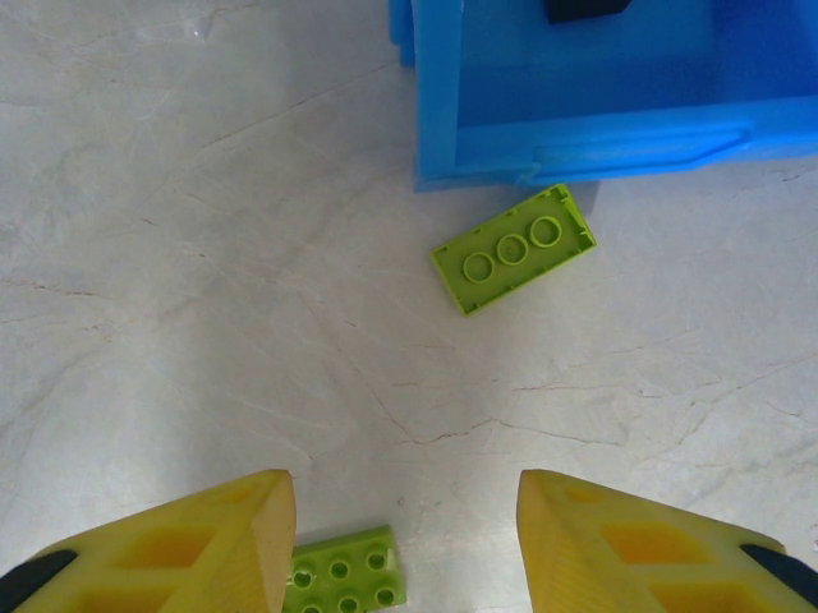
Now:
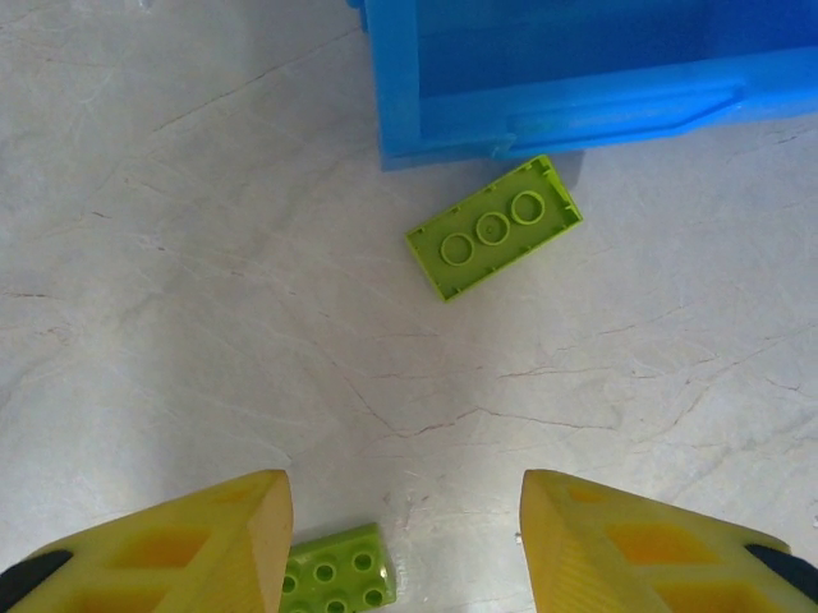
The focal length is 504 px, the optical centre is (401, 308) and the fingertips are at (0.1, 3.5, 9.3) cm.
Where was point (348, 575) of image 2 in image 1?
[362, 573]
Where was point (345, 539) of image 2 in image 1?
[360, 539]
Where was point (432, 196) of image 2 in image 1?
[457, 217]
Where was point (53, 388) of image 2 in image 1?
[93, 381]
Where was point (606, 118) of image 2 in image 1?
[623, 152]
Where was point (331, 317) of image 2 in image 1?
[357, 326]
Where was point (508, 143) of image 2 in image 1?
[532, 172]
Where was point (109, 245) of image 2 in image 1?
[154, 250]
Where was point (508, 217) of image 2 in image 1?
[526, 240]
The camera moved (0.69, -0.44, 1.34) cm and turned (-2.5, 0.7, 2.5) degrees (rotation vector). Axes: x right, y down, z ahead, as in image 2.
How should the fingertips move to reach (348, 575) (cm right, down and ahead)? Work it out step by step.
Same point in image 1: (362, 573)
Lens distortion: small
With the camera's turn undone = (362, 573) rotated by (2.5, -0.7, -2.5) degrees = (368, 547)
Disparity in y = 547 - 575 = -28 px
Pixels from centre = 547 - 308 = 239 px
Depth = (focal length × move down - pixels from centre × move ahead) / disparity = (504 × (-0.44) - 239 × 1.34) / (-28) = (-221.76 - 320.26) / (-28) = -542.02 / (-28) = 19.4 cm
Right of the camera = (x - centre x) × depth / focal length = (348 - 401) × 19.4 / 504 = -2.0 cm
Down from the camera = (y - centre y) × depth / focal length = (575 - 308) × 19.4 / 504 = 10.3 cm
Offset = (right, down, depth) - fingertips = (-2.0, 10.3, 19.4) - (0.1, 3.5, 9.3) = (-2.1, 6.8, 10.1) cm
Is that point where the fingertips would close? no
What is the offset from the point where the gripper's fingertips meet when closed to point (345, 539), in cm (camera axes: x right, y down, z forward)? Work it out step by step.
Same point in image 1: (360, 539)
Lens distortion: small
With the camera's turn undone = (360, 539) rotated by (2.5, -0.7, -2.5) degrees = (364, 515)
Disparity in y = 515 - 539 = -24 px
Pixels from centre = 515 - 308 = 207 px
Depth = (focal length × move down - pixels from centre × move ahead) / disparity = (504 × (-0.44) - 207 × 1.34) / (-24) = (-221.76 - 277.38) / (-24) = -499.14 / (-24) = 20.8 cm
Right of the camera = (x - centre x) × depth / focal length = (345 - 401) × 20.8 / 504 = -2.3 cm
Down from the camera = (y - centre y) × depth / focal length = (539 - 308) × 20.8 / 504 = 9.5 cm
Offset = (right, down, depth) - fingertips = (-2.3, 9.5, 20.8) - (0.1, 3.5, 9.3) = (-2.4, 6.0, 11.5) cm
Is that point where the fingertips would close? no
